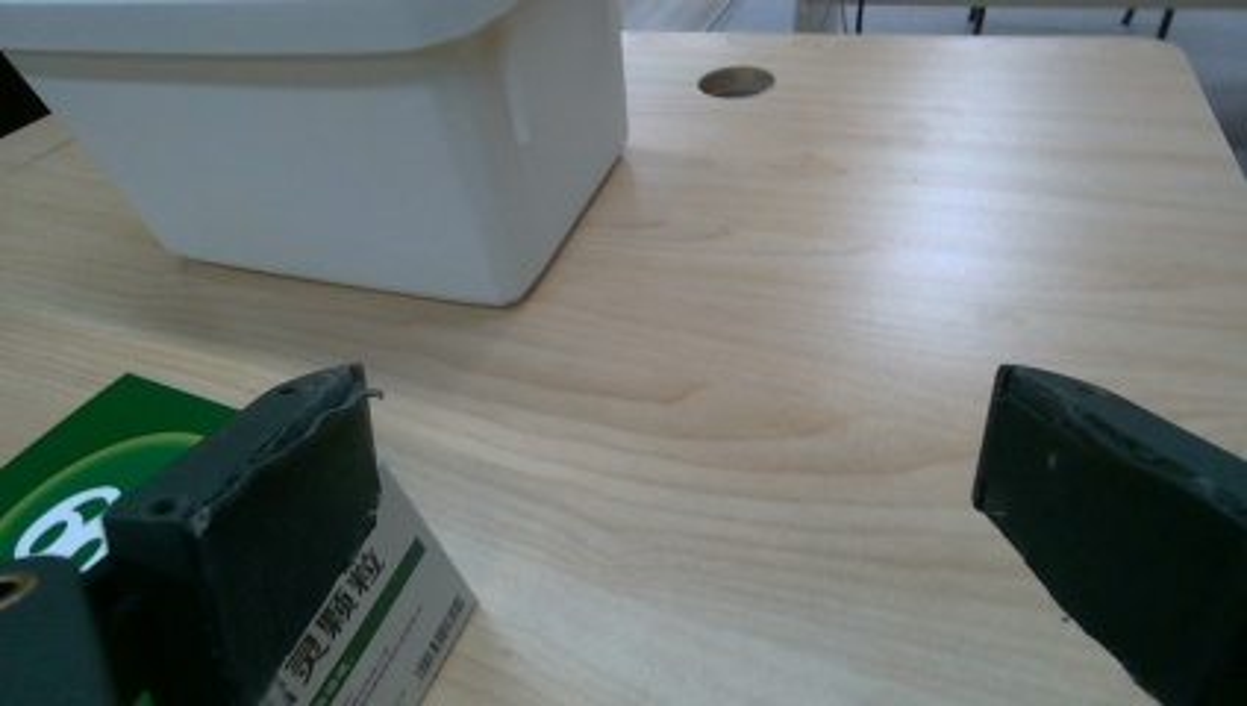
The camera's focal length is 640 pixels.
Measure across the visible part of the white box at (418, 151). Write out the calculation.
Real span: about 24.2 cm
Endpoints: (92, 151), (619, 151)
Span in the image = 619 - 92 = 527 px
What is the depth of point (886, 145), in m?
0.339
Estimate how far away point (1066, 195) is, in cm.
29.1
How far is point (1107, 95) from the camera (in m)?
0.349
